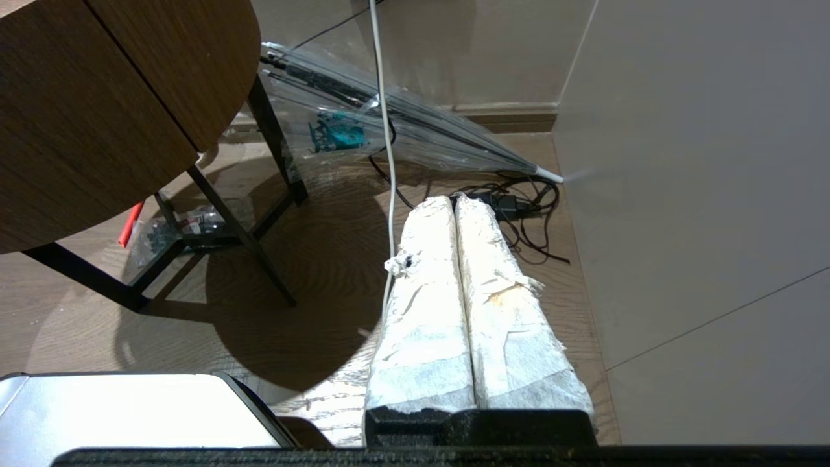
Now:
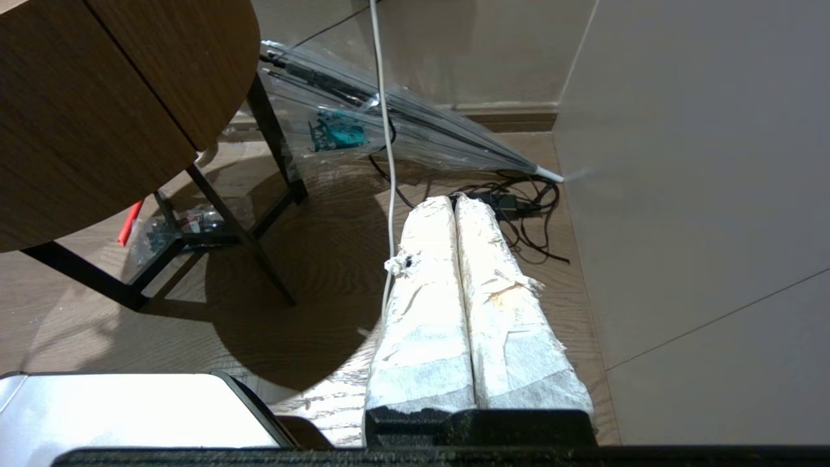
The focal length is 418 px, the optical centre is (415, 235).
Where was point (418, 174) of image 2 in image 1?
[418, 175]
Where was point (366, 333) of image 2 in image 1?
[366, 334]
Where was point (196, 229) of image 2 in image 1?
[196, 231]
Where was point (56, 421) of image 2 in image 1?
[57, 422]
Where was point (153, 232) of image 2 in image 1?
[153, 233]
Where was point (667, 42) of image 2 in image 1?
[666, 42]
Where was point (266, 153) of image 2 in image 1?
[266, 154]
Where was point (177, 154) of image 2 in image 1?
[178, 155]
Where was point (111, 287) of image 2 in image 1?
[112, 288]
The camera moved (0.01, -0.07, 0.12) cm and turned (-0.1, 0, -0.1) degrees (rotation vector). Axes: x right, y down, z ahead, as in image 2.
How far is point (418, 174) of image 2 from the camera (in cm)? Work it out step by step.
Same point in image 1: (418, 175)
Lens distortion: small
With the camera's turn undone = (418, 175) rotated by (0.1, 0, 0.1) degrees = (418, 174)
Parallax in x = 418 − 418 = 0 px, too small to triangulate
Estimated depth ≈ 91.0 cm
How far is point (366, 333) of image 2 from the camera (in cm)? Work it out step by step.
Same point in image 1: (366, 334)
Lens distortion: small
With the camera's turn undone = (366, 334) rotated by (0.1, 0, 0.1) degrees = (366, 333)
Parallax in x = 366 − 366 = 0 px, too small to triangulate
Estimated depth ≈ 75.3 cm
